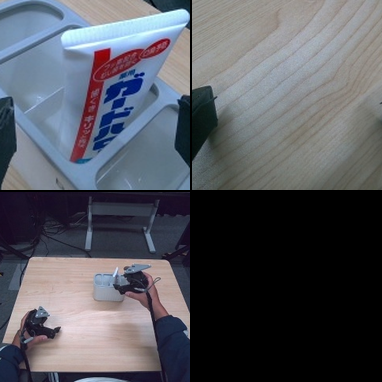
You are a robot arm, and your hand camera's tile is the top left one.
pixel (x=170, y=130) further from lens than the toothpaste tube @ (x=117, y=85)
(1) No
(2) Yes
Answer:
(2)
Check which of pixel (x=157, y=29) and pixel (x=151, y=2) is farther from the camera.
(1) pixel (x=157, y=29)
(2) pixel (x=151, y=2)
Answer:
(2)
Can you tell how far pixel (x=158, y=48) is from the camera?
(1) 3.1 inches
(2) 4.7 inches
(3) 7.1 inches
Answer:
(2)
The toothpaste tube @ (x=117, y=85) is how far from pixel (x=7, y=36)?
(1) 7.1 inches
(2) 28.8 inches
(3) 14.3 inches
(4) 3.6 inches
Answer:
(4)
How far is pixel (x=71, y=93) from me, looking through this camera?
(1) 2.3 inches
(2) 4.7 inches
(3) 20.1 inches
(4) 9.7 inches
Answer:
(2)
